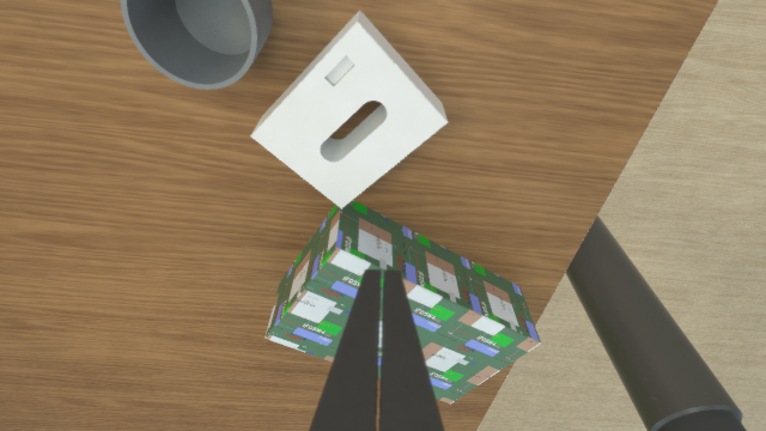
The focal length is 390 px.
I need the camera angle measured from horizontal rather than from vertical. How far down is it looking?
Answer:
53°
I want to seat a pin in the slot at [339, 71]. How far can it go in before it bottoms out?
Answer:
0.4 centimetres
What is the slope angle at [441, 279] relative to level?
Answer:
90°
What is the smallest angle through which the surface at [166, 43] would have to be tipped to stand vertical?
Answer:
3°
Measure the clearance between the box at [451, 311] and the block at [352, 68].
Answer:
0.7 centimetres
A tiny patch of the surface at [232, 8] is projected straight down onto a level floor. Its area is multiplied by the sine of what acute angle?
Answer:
90°
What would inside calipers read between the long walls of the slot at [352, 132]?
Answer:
1.4 centimetres
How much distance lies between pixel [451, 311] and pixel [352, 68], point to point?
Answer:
15.6 centimetres
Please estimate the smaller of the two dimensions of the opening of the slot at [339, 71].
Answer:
0.6 centimetres
